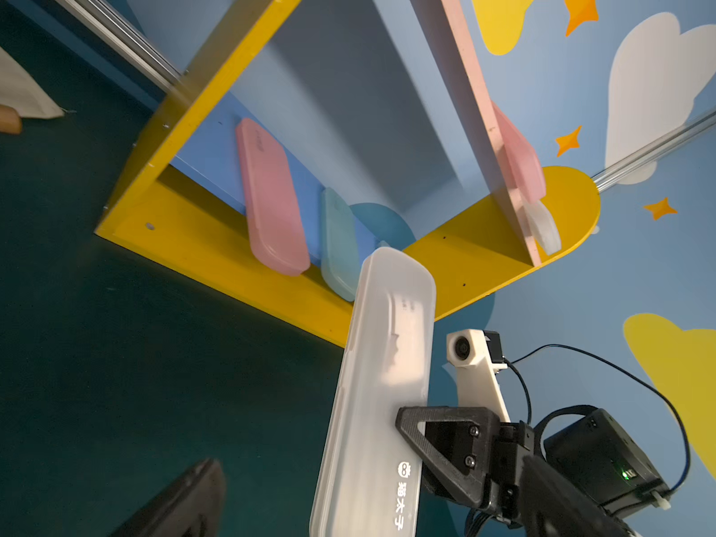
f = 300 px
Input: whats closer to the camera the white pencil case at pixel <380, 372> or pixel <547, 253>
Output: The white pencil case at pixel <380, 372> sits closer.
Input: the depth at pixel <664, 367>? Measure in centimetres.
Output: Its depth is about 59.0 centimetres.
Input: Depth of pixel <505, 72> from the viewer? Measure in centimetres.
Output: Estimated at 57.7 centimetres.
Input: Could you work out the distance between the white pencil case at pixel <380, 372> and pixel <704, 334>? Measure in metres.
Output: Estimated: 0.782 metres.
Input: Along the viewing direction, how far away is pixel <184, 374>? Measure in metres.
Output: The camera is 0.348 metres from pixel <184, 374>.
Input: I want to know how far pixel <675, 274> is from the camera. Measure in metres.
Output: That's 0.641 metres.
